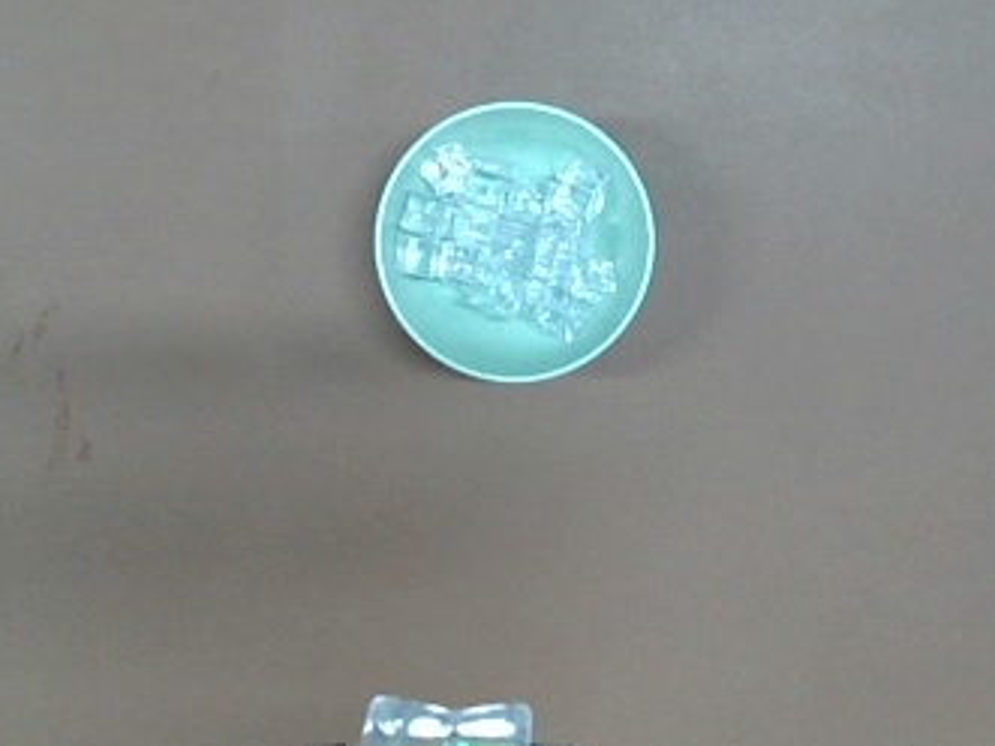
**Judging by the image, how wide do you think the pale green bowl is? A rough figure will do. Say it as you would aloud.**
five inches

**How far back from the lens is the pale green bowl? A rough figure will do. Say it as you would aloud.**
twenty-three inches

